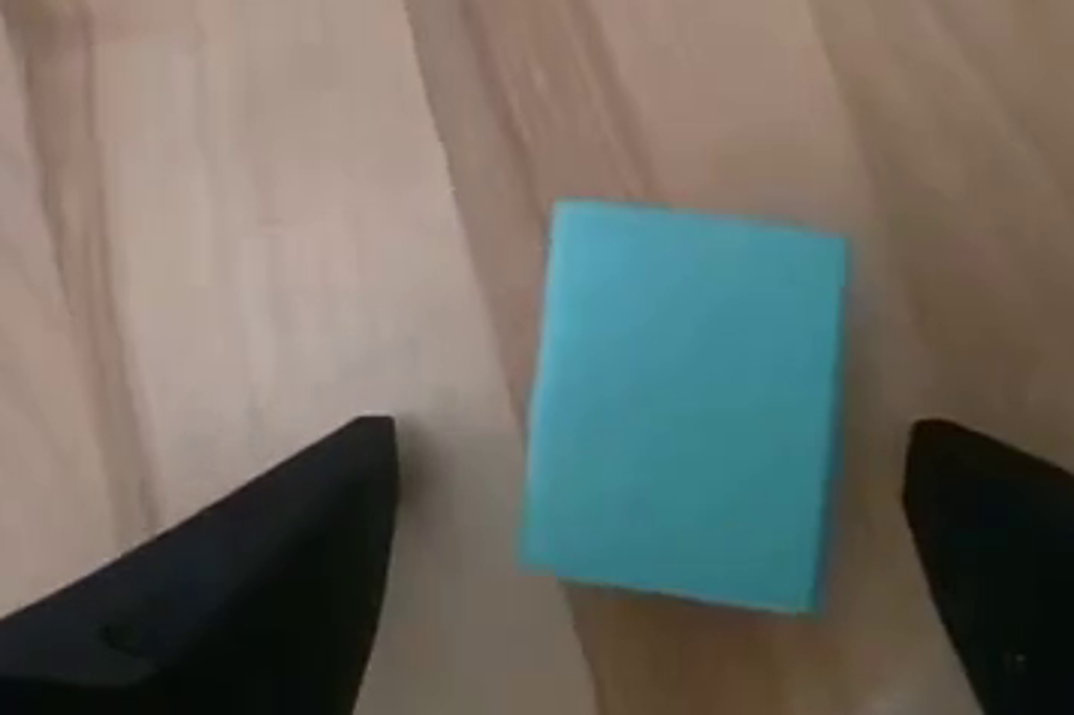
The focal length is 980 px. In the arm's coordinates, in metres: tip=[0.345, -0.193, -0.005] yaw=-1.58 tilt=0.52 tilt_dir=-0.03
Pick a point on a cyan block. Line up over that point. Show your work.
Cyan block: at (683, 396)
Going straight down, the gripper lands at: (653, 480)
Offset right in the picture: about 0.002 m
Offset up in the picture: about 0.008 m
Picture right, in the arm's axes = (cos(yaw), sin(yaw)) = (cos(-1.58), sin(-1.58)) = (-0.009, -1.000)
Picture up, in the arm's axes = (-sin(yaw), cos(yaw)) = (1.000, -0.009)
Move = offset right * picture right + offset up * picture up = 0.002 * (-0.009, -1.000) + 0.008 * (1.000, -0.009) = (0.008, -0.002) m
Goal = tip + move = (0.345, -0.193) + (0.008, -0.002) = (0.353, -0.195) m
Distance to move = sqrt(0.008^2 + (-0.002)^2) = 0.008 m
Lined up before the move (within 0.02 m)? 0.008 < 0.02, so yes
